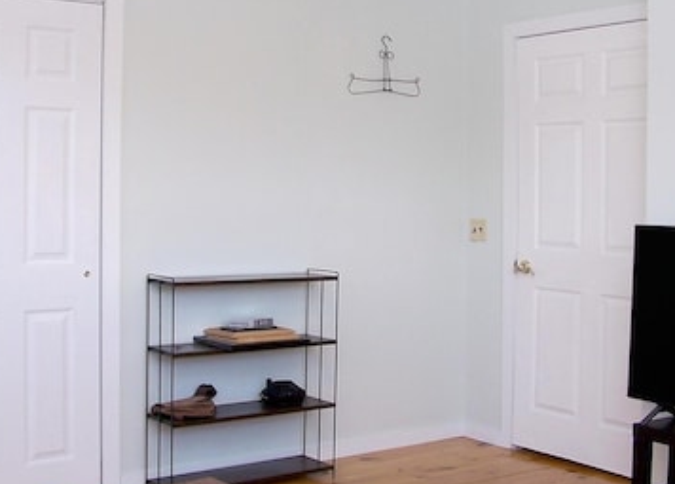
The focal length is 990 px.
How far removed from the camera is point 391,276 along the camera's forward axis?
5031mm

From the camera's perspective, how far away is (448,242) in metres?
5.21

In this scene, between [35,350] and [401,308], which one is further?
[401,308]

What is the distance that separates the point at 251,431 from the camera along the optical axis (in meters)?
4.61

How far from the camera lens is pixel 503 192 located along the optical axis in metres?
5.00

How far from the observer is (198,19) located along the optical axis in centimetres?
439

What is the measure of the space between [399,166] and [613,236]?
1.17 m

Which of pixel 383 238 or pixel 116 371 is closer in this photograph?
pixel 116 371

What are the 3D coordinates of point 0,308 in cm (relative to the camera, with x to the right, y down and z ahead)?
(-133, 26, 402)

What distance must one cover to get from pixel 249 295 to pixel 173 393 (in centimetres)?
55

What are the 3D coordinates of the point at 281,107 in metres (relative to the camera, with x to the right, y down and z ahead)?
(-0.26, -0.63, 4.64)

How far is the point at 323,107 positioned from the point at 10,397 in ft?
6.28

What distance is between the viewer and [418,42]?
507 centimetres

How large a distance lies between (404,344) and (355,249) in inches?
22.9

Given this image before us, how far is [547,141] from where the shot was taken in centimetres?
478

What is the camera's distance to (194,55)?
439cm

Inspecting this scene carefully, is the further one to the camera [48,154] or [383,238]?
[383,238]

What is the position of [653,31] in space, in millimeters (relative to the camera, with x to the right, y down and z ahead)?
(1262, -842, 3859)

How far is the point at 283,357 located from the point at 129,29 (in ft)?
5.38

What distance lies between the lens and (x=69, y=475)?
4181mm

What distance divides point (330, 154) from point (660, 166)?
1.63 metres
